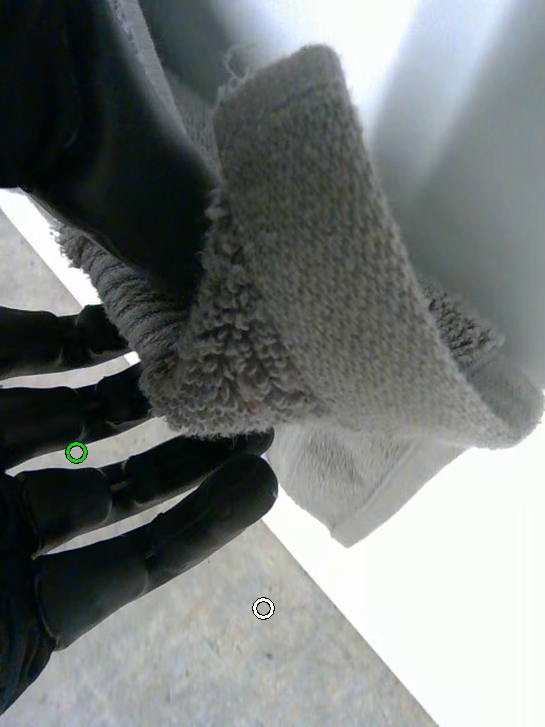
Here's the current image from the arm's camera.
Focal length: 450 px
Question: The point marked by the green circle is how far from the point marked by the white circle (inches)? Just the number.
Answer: 12.8

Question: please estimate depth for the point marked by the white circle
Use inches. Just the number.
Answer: 21.9

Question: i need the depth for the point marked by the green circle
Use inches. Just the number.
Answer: 24.3

